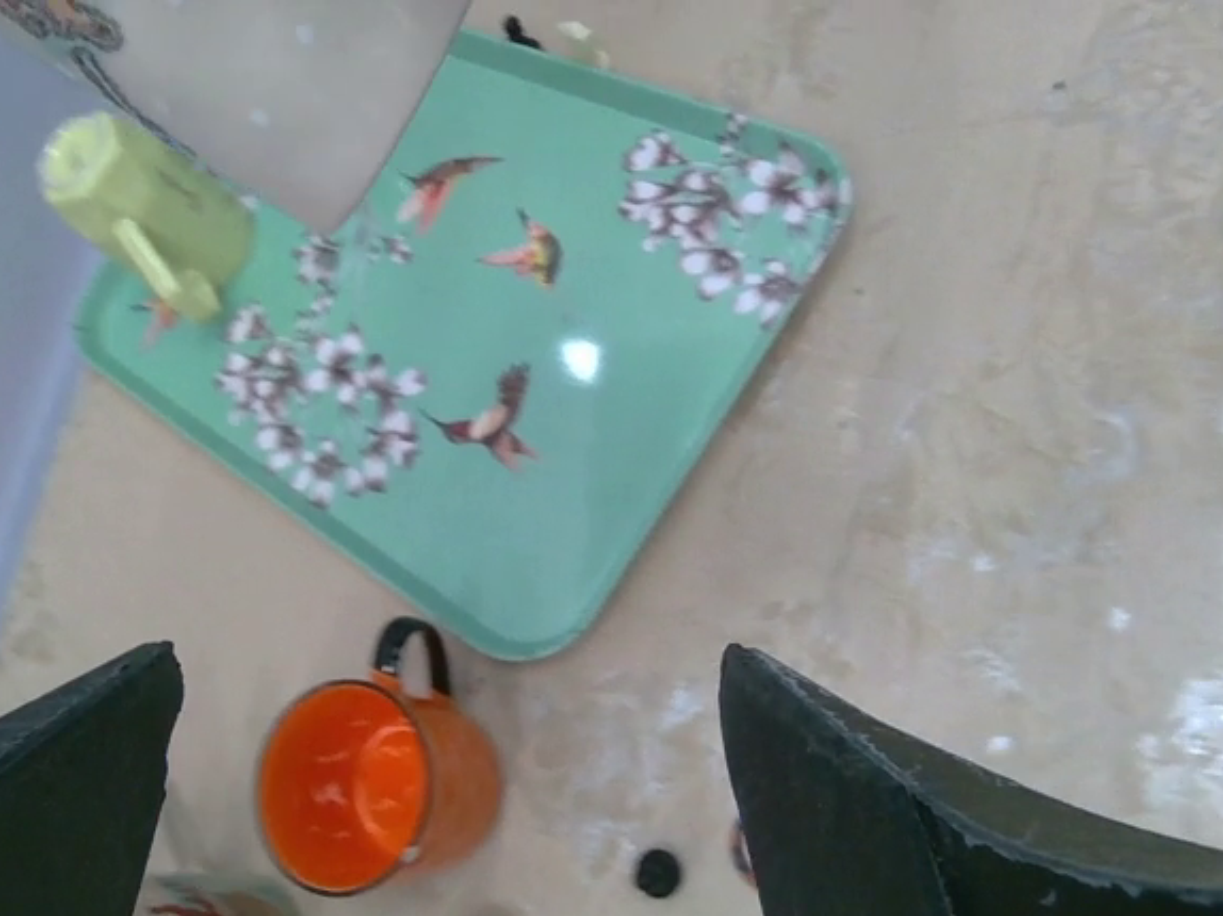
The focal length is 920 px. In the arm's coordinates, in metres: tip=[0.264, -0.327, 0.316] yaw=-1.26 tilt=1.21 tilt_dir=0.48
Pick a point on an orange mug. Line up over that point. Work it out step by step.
Orange mug: at (380, 772)
Where the gripper would land: (750, 775)
Offset right in the picture ≈ -0.182 m
Offset up in the picture ≈ 0.006 m
Picture right, in the arm's axes = (cos(yaw), sin(yaw)) = (cos(-1.26), sin(-1.26)) = (0.306, -0.952)
Picture up, in the arm's axes = (-sin(yaw), cos(yaw)) = (0.952, 0.306)
Move = offset right · picture right + offset up · picture up = -0.182 · (0.306, -0.952) + 0.006 · (0.952, 0.306) = (-0.050, 0.175) m
New position = tip + move = (0.264, -0.327) + (-0.050, 0.175) = (0.214, -0.152) m
Distance to move = √((-0.050)² + 0.175²) = 0.182 m
Lined up to begin with (within 0.02 m)? 0.182 ≥ 0.02, so no
